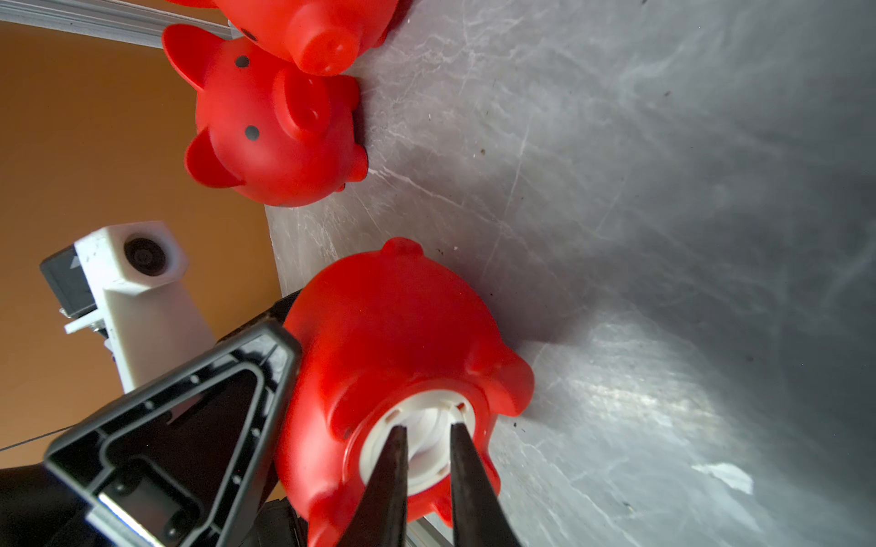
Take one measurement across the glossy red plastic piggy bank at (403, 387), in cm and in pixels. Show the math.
True span ≈ 8.7 cm
Edges: (279, 438), (506, 346)
Span in pixels = √((506 − 279)² + (438 − 346)²) = 245 px
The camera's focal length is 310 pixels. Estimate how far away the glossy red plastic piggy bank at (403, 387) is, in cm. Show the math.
Distance = focal length × true span / span in pixels = 310 × 8.7 / 245 = 11.0 cm
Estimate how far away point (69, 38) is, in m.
0.492
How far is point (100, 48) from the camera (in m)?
0.510
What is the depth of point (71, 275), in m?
0.143
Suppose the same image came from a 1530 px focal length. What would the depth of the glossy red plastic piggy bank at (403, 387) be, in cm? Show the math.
Distance = focal length × true span / span in pixels = 1530 × 8.7 / 245 = 54.3 cm
